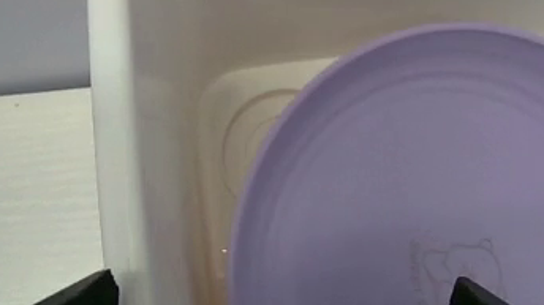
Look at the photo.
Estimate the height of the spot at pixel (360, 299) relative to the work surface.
Its height is 86 mm.

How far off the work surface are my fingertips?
I'd estimate 179 mm.

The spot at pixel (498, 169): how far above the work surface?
Its height is 92 mm.

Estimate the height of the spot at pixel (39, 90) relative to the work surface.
It's 0 mm up.

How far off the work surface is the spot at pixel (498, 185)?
It's 91 mm up.

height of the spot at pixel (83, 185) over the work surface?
Its height is 0 mm.

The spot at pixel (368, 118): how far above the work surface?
Its height is 94 mm.

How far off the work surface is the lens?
It's 328 mm up.

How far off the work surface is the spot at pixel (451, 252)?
Its height is 87 mm.

